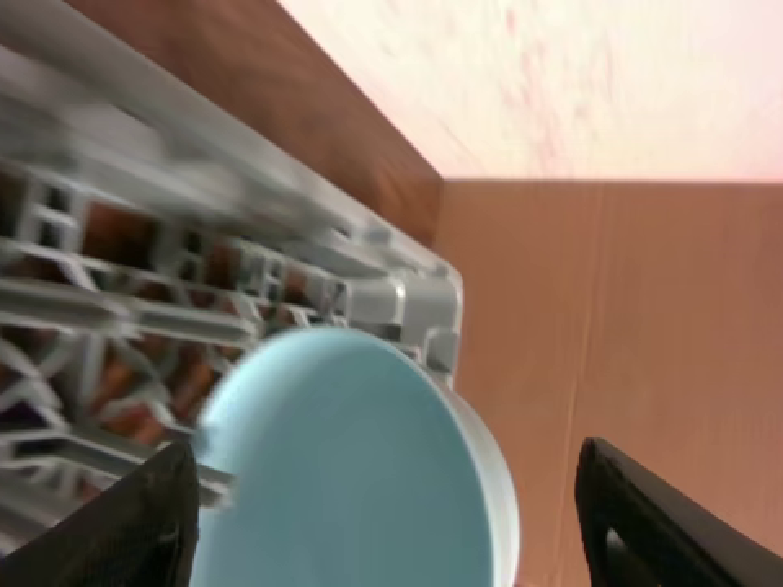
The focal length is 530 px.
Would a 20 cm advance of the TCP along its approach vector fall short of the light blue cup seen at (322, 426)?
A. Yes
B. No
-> B
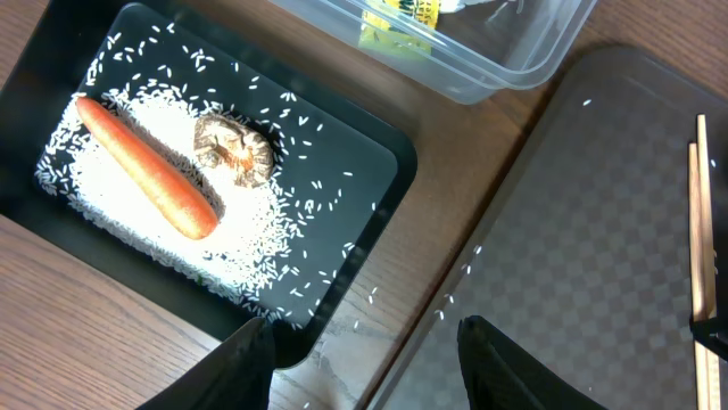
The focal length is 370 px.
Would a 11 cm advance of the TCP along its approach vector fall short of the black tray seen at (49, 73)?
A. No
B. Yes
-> B
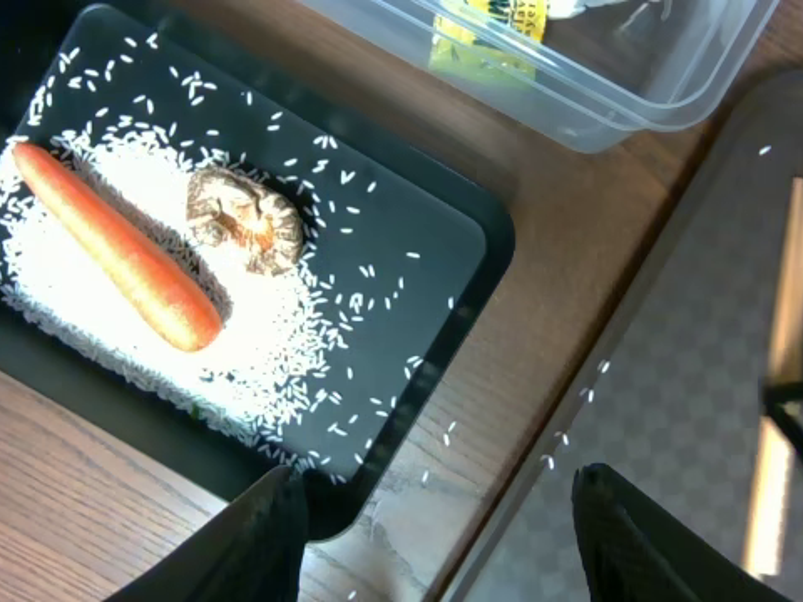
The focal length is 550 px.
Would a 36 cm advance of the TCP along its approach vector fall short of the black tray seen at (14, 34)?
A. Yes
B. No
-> B
